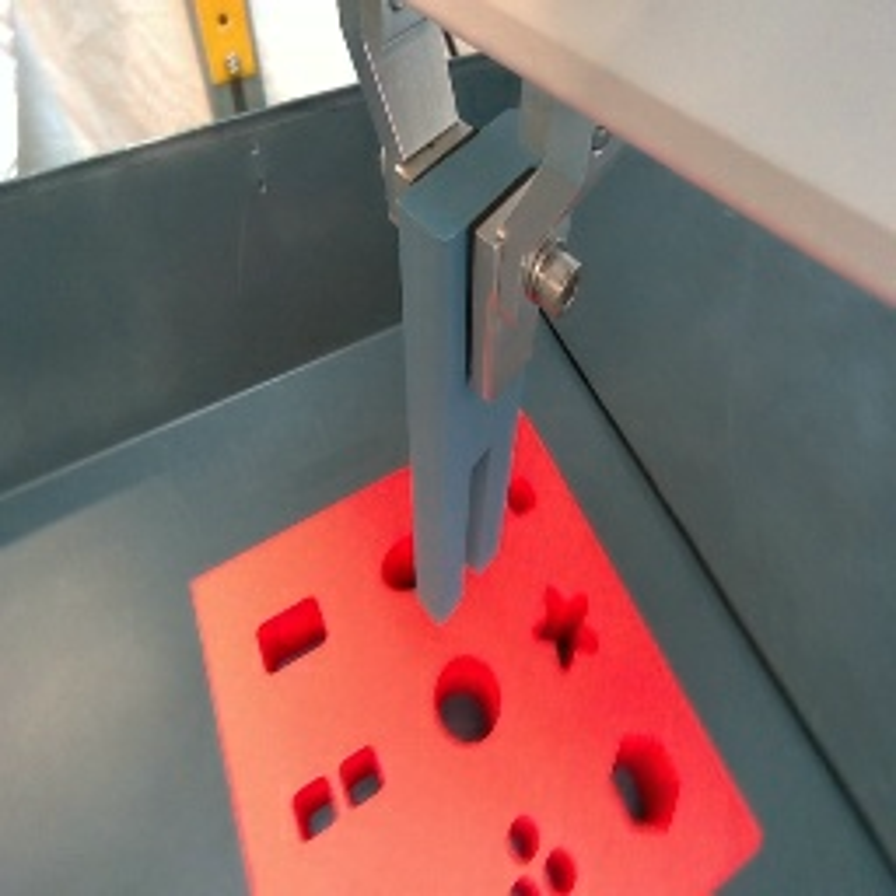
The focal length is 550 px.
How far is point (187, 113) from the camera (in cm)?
43.6
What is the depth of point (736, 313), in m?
0.376
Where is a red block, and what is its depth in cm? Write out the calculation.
Position in the image: (537, 740)
Endpoints: (243, 838), (650, 634)
Size in the image = √((650 − 243)² + (838 − 634)²) = 455 px
Actual size ≈ 22.6 cm
Distance = focal length × actual size ÷ size in the image = 550 × 22.6 ÷ 455 = 27.3 cm
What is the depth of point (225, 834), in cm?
29.9
